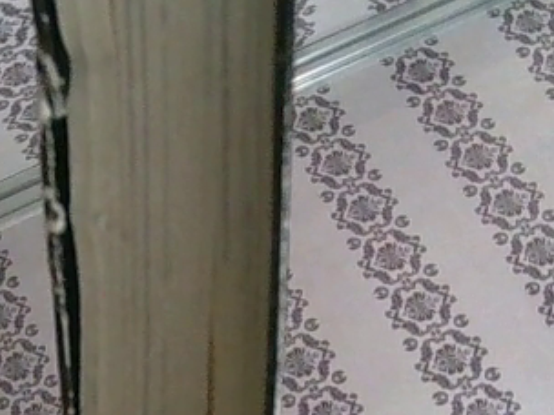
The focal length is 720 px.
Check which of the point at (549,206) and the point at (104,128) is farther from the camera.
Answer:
The point at (549,206).
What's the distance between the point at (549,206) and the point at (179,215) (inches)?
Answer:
Roughly 31.1 in.
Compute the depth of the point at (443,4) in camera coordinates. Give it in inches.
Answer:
Roughly 34.0 in.
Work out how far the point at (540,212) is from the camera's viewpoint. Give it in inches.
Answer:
Roughly 31.0 in.
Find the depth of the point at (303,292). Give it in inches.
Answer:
Roughly 29.4 in.
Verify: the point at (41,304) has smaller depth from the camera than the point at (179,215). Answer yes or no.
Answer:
No.
